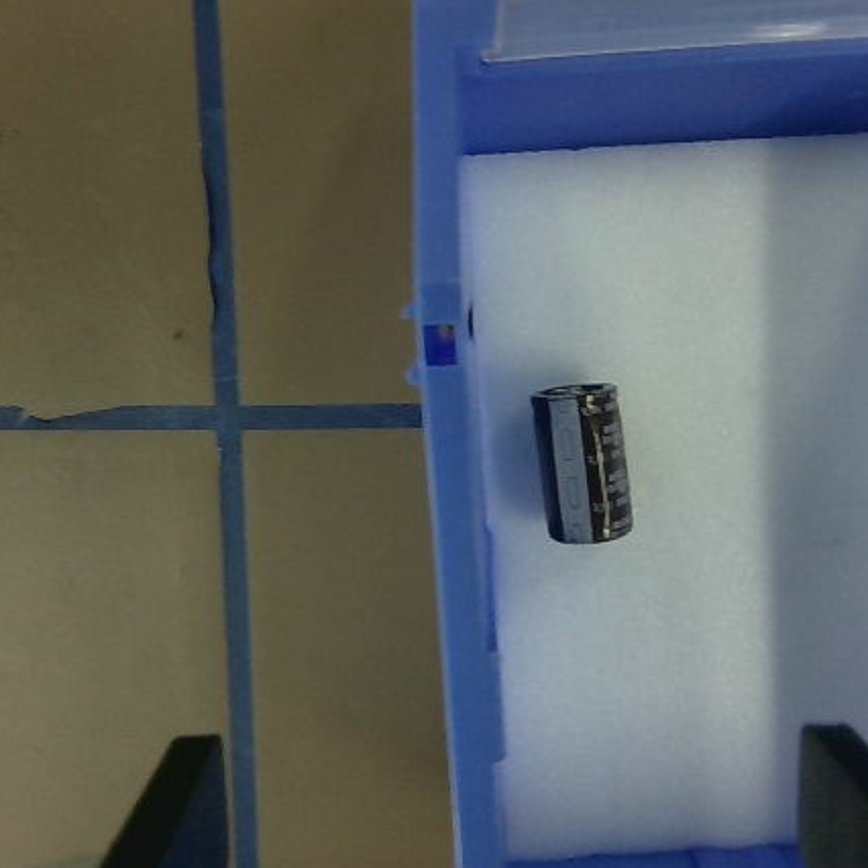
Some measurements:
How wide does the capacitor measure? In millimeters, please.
My estimate is 31 mm.
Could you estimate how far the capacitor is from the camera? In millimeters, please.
Somewhere near 343 mm.
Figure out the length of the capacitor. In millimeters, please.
It measures roughly 58 mm.
